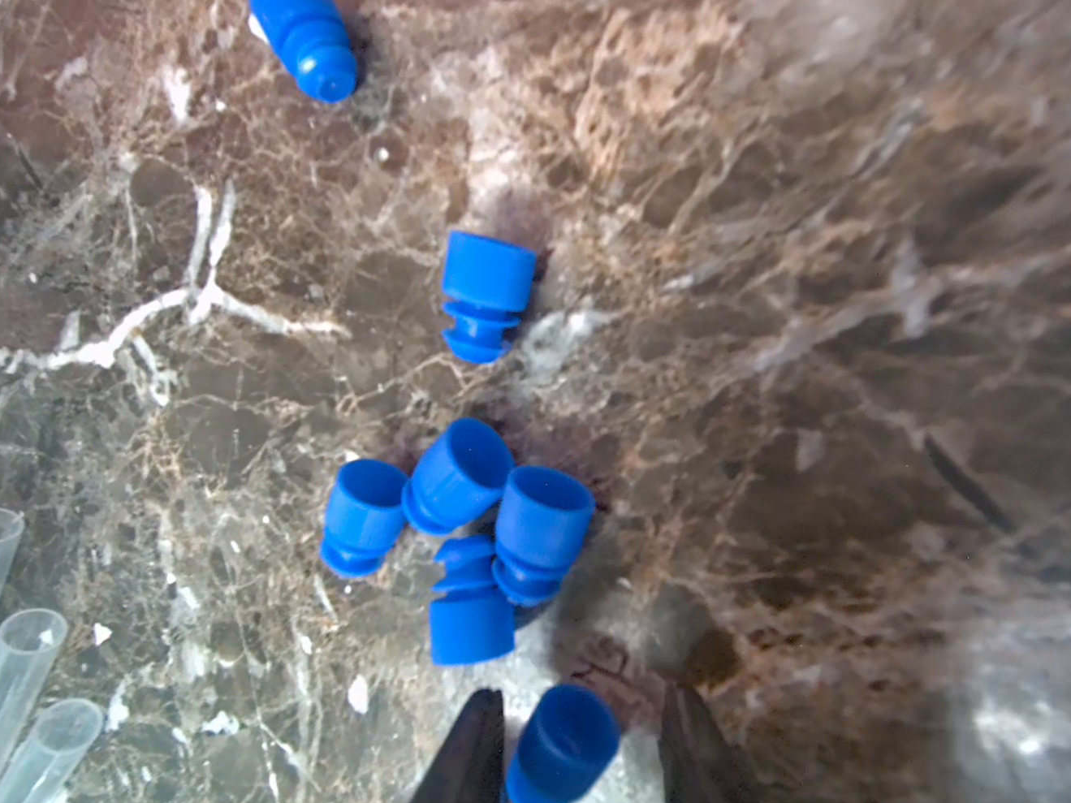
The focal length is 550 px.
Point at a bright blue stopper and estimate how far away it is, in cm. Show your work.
Location: (568, 743)
Opposite edges: (522, 733), (600, 776)
Size in pixels = √((600 - 522)² + (776 - 733)²) = 89 px
True size ≈ 1.4 cm
Distance = focal length × true size / size in pixels = 550 × 1.4 / 89 = 8.7 cm
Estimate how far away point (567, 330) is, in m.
0.102
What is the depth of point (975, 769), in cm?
8.1
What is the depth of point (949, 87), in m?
0.078
